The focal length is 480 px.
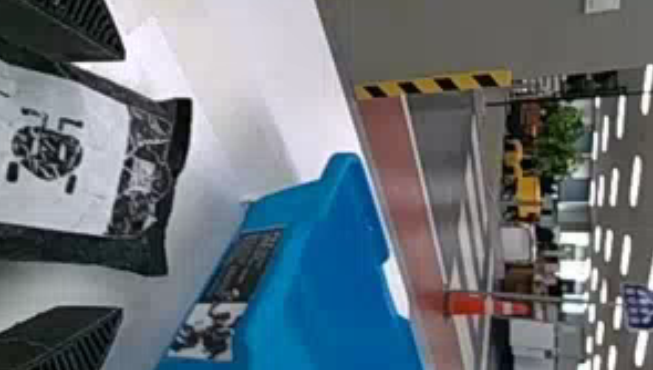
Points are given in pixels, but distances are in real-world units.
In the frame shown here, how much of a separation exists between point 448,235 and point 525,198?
170.12 inches

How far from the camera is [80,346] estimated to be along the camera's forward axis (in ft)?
0.435

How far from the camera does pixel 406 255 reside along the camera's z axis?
3.642 m

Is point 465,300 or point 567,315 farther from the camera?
point 567,315

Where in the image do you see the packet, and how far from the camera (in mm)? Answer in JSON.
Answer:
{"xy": [38, 156], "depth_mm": 161}

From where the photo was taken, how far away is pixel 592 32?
82.20 inches

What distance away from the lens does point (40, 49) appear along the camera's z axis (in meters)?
0.165

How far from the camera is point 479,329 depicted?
19.250ft

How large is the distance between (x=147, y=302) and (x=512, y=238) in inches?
341.19

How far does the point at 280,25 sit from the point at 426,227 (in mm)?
3869

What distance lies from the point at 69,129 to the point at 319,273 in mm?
246

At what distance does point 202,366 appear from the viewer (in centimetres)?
22.0

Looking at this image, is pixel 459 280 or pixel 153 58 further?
pixel 459 280

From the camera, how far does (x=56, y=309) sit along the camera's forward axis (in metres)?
0.149

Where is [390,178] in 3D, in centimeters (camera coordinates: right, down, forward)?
(43.0, -4.5, 331.7)

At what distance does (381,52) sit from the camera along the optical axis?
241.1 centimetres

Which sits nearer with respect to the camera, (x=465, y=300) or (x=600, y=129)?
(x=465, y=300)

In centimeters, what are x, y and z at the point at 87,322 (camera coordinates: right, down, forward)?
(-7.3, 4.2, 14.0)
